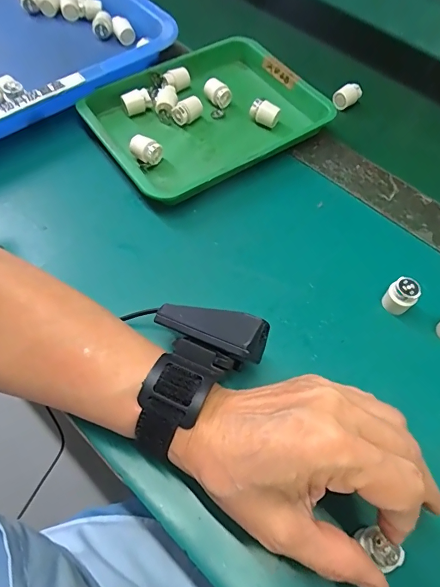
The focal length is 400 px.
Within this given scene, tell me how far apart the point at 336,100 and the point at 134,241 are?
291mm

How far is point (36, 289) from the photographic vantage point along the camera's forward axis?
0.788 feet

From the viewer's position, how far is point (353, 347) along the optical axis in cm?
30.5

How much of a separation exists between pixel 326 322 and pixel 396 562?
156mm

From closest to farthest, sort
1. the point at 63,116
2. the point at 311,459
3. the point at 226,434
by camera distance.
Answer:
the point at 311,459, the point at 226,434, the point at 63,116

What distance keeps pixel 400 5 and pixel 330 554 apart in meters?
1.00

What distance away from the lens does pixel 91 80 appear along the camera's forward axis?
38.9cm

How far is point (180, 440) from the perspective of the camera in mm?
213

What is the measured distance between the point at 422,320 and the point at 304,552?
0.20 metres

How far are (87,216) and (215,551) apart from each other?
0.886 feet

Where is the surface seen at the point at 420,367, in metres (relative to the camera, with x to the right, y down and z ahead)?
(0.150, 0.055, 0.301)

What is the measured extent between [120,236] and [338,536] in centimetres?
26.2

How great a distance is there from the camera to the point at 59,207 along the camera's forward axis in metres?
0.36

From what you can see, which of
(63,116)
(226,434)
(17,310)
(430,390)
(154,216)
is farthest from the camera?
(63,116)

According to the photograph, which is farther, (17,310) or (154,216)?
(154,216)

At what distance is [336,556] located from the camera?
7.37 inches

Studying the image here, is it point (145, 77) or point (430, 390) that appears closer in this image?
point (430, 390)

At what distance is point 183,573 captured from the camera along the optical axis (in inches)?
15.22

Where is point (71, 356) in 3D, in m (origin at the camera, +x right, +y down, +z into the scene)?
(-0.083, 0.035, 0.226)

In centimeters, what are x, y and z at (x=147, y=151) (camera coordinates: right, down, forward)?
(-6.6, -12.9, 36.7)

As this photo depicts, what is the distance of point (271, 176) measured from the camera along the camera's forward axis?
0.39 meters

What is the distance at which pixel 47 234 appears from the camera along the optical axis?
0.34m

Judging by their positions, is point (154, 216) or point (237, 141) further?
point (237, 141)
